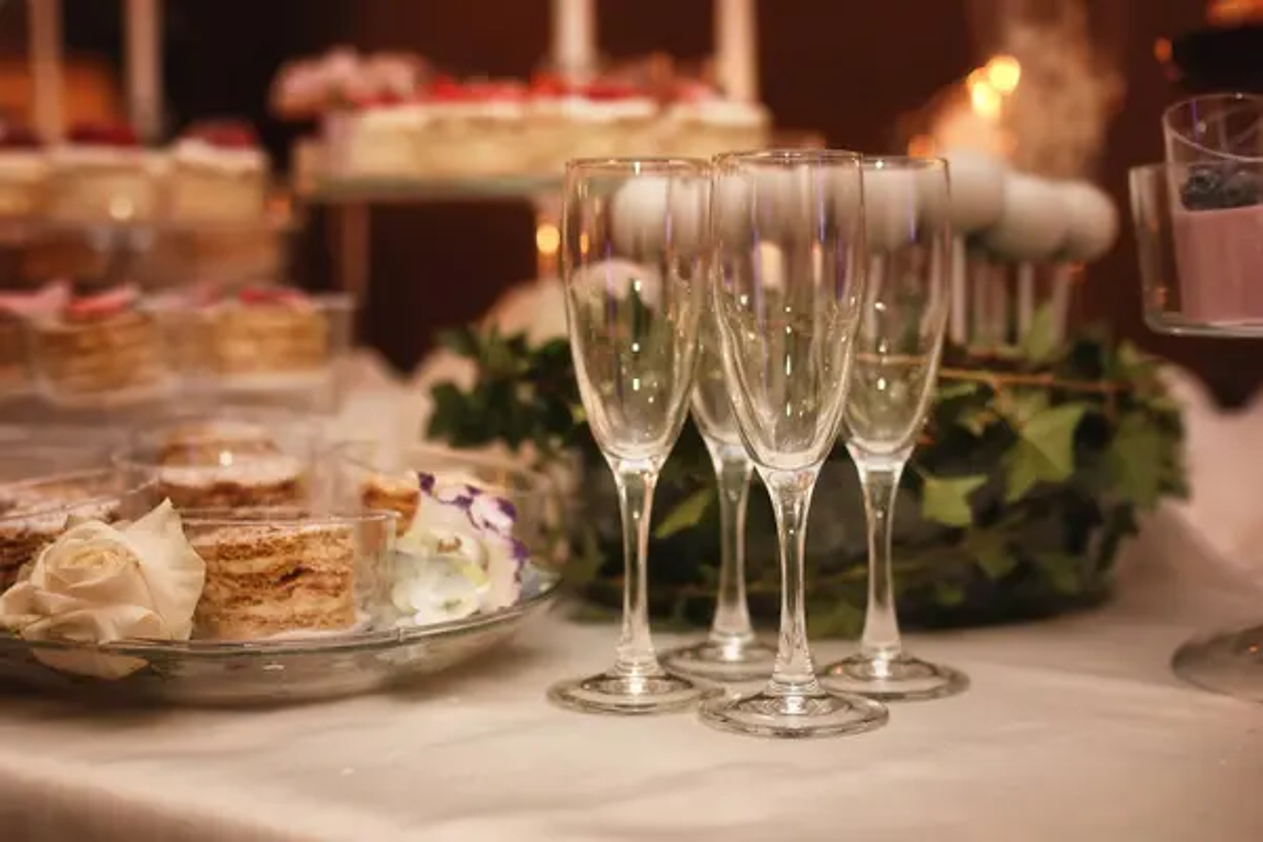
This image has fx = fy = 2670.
Regardless of distance from the camera, is the mini dessert at (276, 579) or the glass rim at (285, 516) bigger?
the glass rim
Could you work out the distance between the ivy garland at (960, 493) and the mini dessert at (276, 579)? Report lengths in m.
0.309 m
Whats the length of the ivy garland
Report lengths in m.
0.344 m
Estimate which is larger: the tall wine glass at (790, 386) or the glass stem at (792, 582).
the tall wine glass
